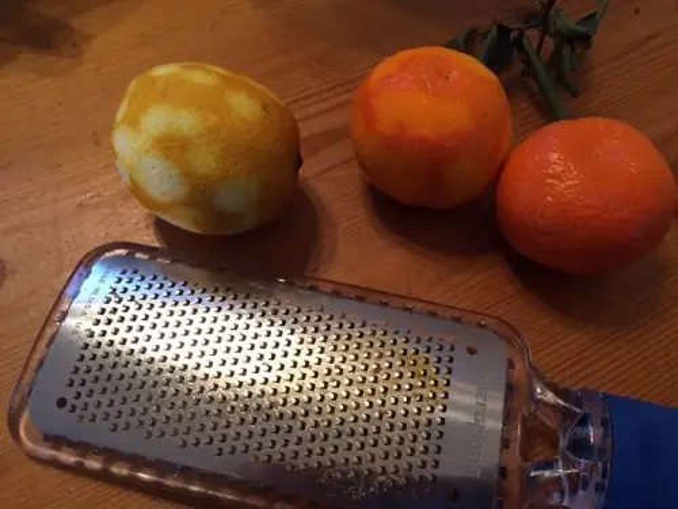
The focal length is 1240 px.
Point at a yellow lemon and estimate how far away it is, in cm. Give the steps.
Location: (206, 148)
Edge pixels: (121, 103), (293, 193)
Size in pixels = √((293 − 121)² + (193 − 103)²) = 194 px
Actual size ≈ 6.8 cm
Distance from the camera = focal length × actual size ÷ size in pixels = 1240 × 6.8 ÷ 194 = 43.5 cm
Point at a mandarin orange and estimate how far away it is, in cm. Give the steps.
Location: (431, 128)
Edge pixels: (380, 64), (482, 192)
Size in pixels = √((482 − 380)² + (192 − 64)²) = 164 px
Actual size ≈ 5.8 cm
Distance from the camera = focal length × actual size ÷ size in pixels = 1240 × 5.8 ÷ 164 = 43.9 cm
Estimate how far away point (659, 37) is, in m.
0.536
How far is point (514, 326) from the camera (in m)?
0.455
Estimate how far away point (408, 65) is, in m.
0.444
